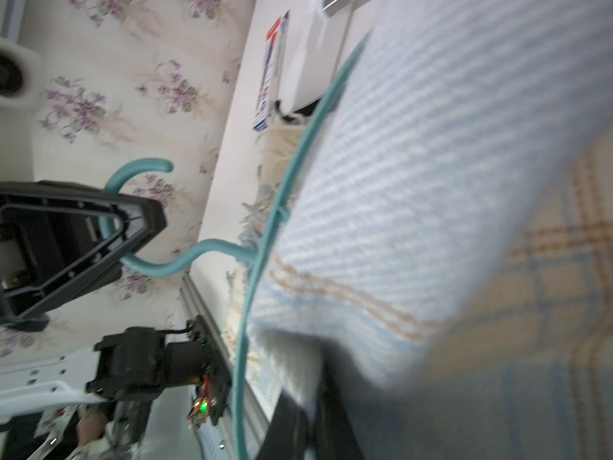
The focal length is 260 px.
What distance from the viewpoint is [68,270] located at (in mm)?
128

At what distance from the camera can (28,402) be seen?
301mm

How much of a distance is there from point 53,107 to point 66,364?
0.47m

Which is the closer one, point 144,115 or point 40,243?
point 40,243

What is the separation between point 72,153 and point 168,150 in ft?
0.60

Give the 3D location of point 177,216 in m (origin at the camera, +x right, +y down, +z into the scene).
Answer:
(-0.334, -0.033, 0.663)

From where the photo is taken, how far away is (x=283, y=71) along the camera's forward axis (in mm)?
415

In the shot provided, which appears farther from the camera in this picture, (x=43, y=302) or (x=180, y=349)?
(x=180, y=349)

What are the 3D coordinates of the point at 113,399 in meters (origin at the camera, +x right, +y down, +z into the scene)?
(-0.249, 0.203, 0.331)

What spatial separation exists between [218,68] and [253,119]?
28.3 centimetres

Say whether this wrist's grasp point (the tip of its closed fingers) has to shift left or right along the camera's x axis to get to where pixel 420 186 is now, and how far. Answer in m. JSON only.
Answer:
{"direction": "right", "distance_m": 0.022}

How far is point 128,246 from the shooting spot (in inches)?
5.22

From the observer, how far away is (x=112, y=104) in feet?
1.81

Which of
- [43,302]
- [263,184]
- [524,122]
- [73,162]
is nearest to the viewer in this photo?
[524,122]

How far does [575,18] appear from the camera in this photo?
42 millimetres

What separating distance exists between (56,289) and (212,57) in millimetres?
676

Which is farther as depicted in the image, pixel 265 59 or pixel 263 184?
pixel 265 59

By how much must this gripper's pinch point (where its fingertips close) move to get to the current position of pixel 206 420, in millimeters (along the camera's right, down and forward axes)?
(-153, 221, 298)

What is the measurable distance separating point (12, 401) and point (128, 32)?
0.63m

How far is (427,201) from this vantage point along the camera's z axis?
4.9cm

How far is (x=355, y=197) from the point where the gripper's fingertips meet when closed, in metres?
0.07

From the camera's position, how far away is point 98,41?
20.55 inches

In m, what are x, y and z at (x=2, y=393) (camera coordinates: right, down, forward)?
(-0.349, 0.174, 0.294)

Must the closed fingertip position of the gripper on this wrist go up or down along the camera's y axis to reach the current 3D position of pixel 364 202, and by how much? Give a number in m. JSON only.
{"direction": "up", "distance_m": 0.056}

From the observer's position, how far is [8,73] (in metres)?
0.14

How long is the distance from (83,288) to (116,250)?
30 millimetres

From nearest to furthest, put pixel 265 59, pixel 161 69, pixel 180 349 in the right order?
pixel 180 349
pixel 265 59
pixel 161 69
